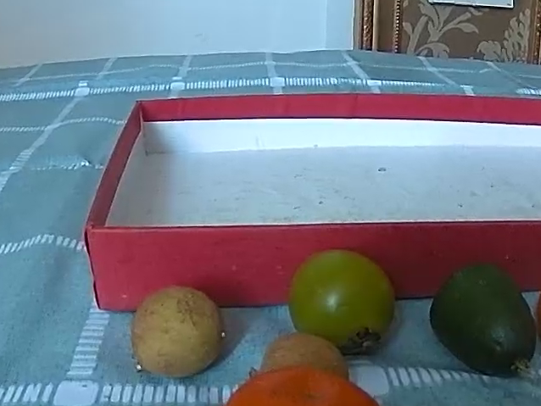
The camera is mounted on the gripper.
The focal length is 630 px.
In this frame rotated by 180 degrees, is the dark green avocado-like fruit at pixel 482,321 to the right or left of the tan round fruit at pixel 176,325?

left

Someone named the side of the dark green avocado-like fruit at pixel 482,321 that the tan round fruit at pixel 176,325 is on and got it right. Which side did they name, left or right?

left

